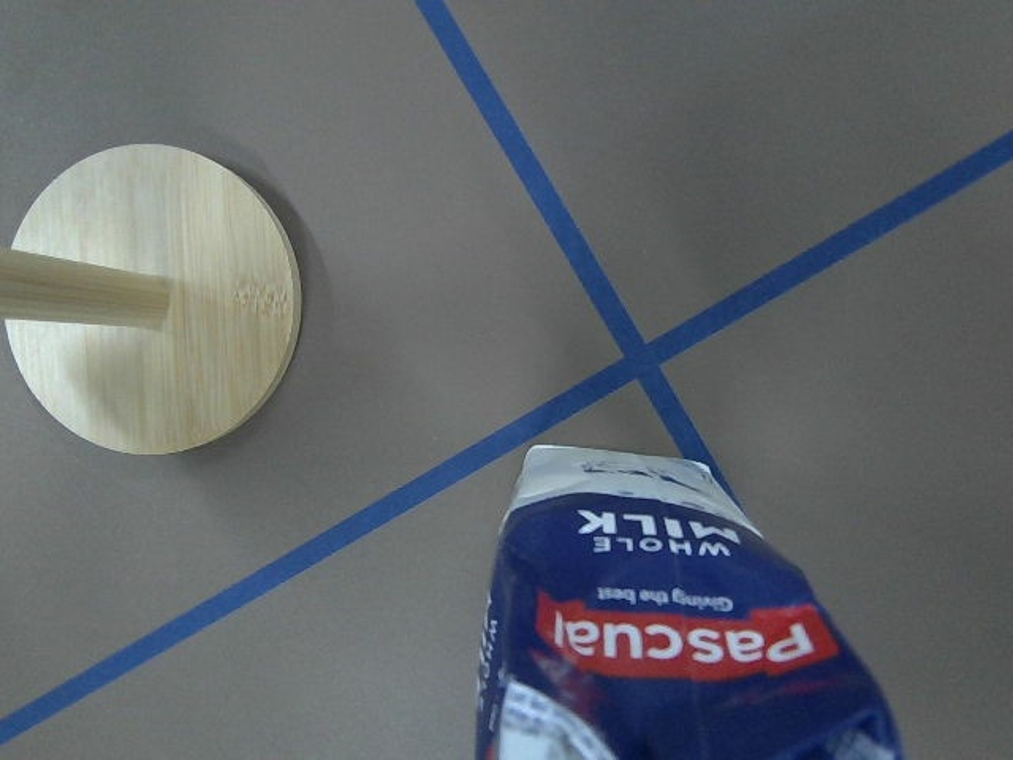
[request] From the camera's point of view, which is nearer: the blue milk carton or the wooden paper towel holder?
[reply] The blue milk carton.
